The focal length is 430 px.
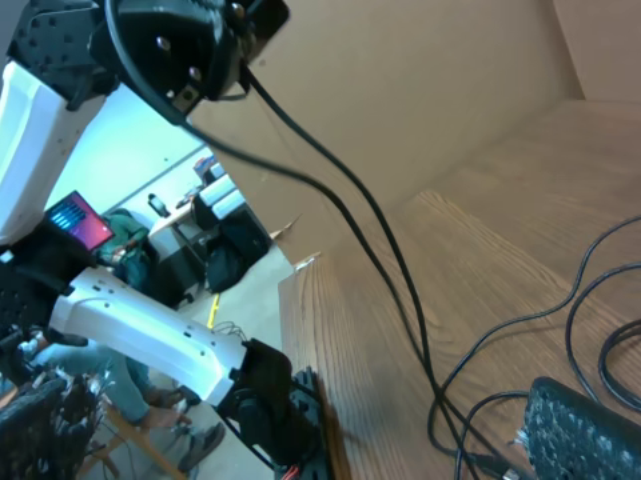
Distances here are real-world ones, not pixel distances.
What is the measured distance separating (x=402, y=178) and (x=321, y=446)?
27.28 inches

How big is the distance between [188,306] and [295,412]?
385.3 cm

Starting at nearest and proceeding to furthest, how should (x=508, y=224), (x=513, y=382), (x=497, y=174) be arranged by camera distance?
(x=513, y=382) → (x=508, y=224) → (x=497, y=174)

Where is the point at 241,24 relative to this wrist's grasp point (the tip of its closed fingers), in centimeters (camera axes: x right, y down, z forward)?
(-4.2, -15.1, 13.7)

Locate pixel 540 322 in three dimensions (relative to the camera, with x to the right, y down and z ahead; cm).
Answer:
(26.6, 10.0, 52.5)

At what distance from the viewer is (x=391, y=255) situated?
866mm

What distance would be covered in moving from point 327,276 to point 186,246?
3.438 meters

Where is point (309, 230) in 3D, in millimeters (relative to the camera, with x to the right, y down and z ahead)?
(-27, -24, 1054)

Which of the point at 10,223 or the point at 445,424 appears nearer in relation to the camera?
the point at 10,223

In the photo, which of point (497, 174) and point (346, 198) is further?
point (346, 198)

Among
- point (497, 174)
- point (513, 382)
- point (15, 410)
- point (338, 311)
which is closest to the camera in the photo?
point (15, 410)

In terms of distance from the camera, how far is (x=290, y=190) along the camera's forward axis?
1.017 m

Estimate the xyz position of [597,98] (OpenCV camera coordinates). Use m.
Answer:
(0.591, -0.303, 0.919)

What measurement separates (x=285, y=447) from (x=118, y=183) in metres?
4.209

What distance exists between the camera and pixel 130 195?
4.182 metres

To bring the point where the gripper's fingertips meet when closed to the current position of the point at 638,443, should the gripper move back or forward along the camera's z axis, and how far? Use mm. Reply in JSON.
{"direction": "back", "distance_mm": 30}

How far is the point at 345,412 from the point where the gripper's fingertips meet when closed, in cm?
52.5

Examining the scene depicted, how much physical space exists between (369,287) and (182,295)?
12.328 ft

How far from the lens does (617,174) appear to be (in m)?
0.678

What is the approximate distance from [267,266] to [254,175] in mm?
2824

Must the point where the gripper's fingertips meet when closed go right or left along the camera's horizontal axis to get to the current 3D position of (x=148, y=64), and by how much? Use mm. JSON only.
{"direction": "left", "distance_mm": 98}

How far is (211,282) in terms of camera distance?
3967 millimetres

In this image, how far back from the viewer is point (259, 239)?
3.926m

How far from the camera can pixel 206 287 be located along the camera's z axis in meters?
4.234

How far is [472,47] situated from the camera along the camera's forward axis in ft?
3.159

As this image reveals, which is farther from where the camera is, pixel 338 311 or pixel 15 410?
pixel 338 311

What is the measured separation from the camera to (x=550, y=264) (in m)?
0.595
